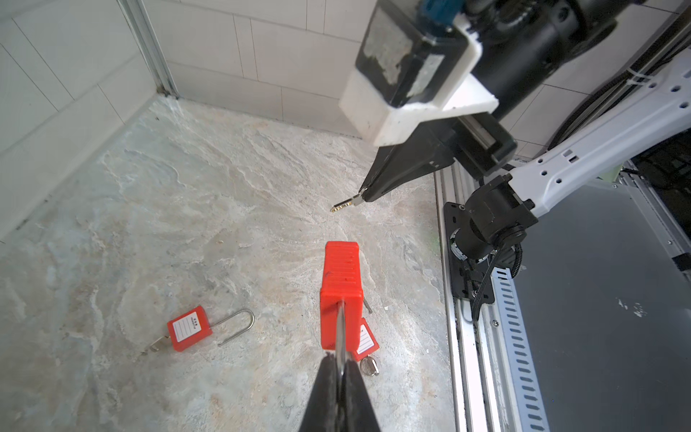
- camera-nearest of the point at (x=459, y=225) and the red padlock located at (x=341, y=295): the red padlock located at (x=341, y=295)
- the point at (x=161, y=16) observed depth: 21.2 in
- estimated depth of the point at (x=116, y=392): 12.0 in
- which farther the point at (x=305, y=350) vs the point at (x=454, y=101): the point at (x=305, y=350)
